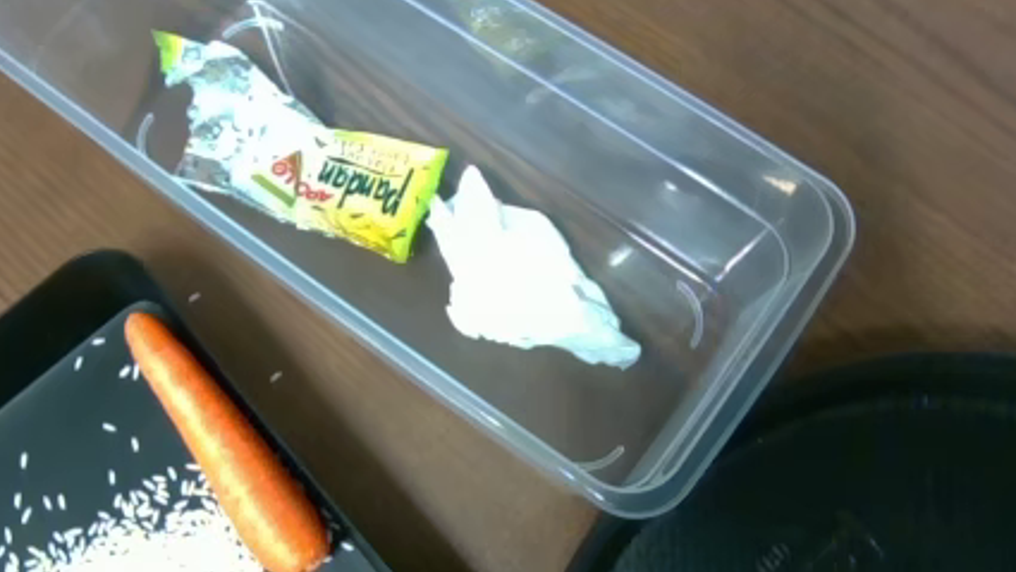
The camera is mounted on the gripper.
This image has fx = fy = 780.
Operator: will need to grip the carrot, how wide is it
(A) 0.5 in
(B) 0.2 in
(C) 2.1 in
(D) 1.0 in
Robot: D
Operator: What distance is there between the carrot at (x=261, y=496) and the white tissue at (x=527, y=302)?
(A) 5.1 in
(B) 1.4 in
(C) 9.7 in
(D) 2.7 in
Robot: A
